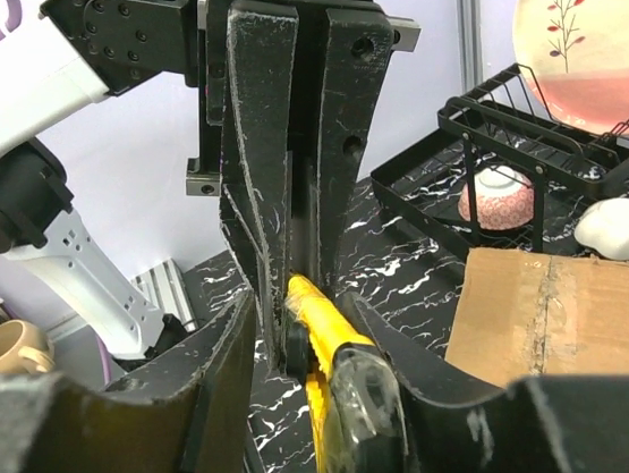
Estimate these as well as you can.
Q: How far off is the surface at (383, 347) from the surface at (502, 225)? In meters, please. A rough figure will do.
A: 0.62
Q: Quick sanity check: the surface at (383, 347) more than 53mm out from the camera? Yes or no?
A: Yes
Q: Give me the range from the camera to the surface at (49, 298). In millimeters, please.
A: 813
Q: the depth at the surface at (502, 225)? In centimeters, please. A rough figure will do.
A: 66
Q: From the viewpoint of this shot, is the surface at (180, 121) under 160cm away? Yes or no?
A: Yes
